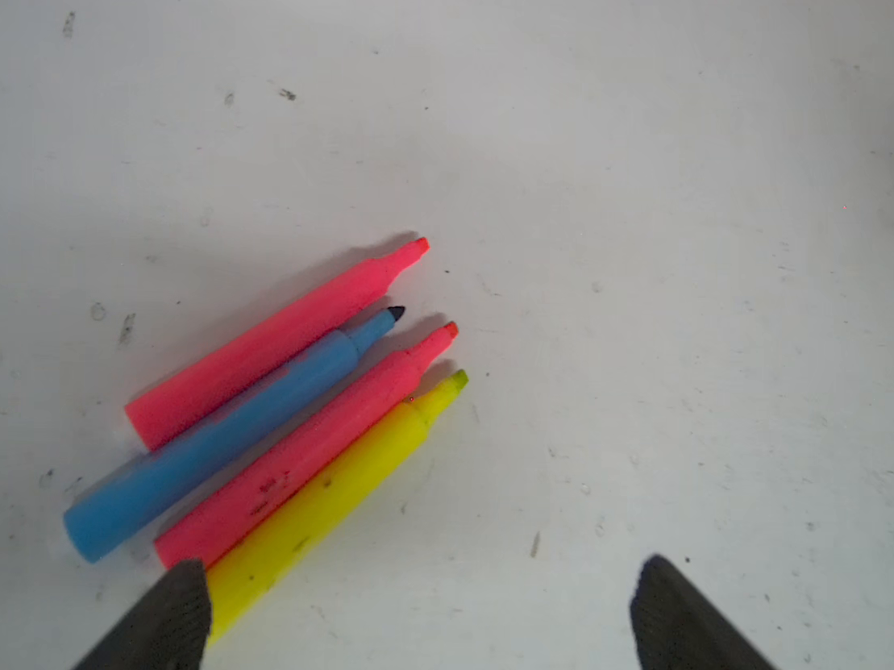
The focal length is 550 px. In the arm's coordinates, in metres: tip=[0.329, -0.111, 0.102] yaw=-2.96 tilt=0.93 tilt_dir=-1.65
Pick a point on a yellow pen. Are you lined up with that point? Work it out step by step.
Yellow pen: pixel (326, 499)
Spot straight below the gripper: (318, 562)
Offset right in the picture ~ -0.001 m
Offset up in the picture ~ 0.017 m
Picture right, in the arm's axes = (cos(yaw), sin(yaw)) = (cos(-2.96), sin(-2.96)) = (-0.984, -0.181)
Picture up, in the arm's axes = (-sin(yaw), cos(yaw)) = (0.181, -0.984)
Move = offset right * picture right + offset up * picture up = -0.001 * (-0.984, -0.181) + 0.017 * (0.181, -0.984) = (0.004, -0.017) m
New position = tip + move = (0.329, -0.111) + (0.004, -0.017) = (0.333, -0.128) m
Distance to move = sqrt(0.004**2 + (-0.017)**2) = 0.017 m
Lined up (within 0.02 m)? 0.017 < 0.02, so yes
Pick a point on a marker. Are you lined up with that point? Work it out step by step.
Marker: pixel (117, 509)
Spot straight below the gripper: (318, 562)
Offset right in the picture ~ -0.058 m
Offset up in the picture ~ 0.014 m
Picture right, in the arm's axes = (cos(yaw), sin(yaw)) = (cos(-2.96), sin(-2.96)) = (-0.984, -0.181)
Picture up, in the arm's axes = (-sin(yaw), cos(yaw)) = (0.181, -0.984)
Move = offset right * picture right + offset up * picture up = -0.058 * (-0.984, -0.181) + 0.014 * (0.181, -0.984) = (0.060, -0.003) m
New position = tip + move = (0.329, -0.111) + (0.060, -0.003) = (0.389, -0.114) m
Distance to move = sqrt(0.060**2 + (-0.003)**2) = 0.060 m
Lined up (within 0.02 m)? 0.060 >= 0.02, so no
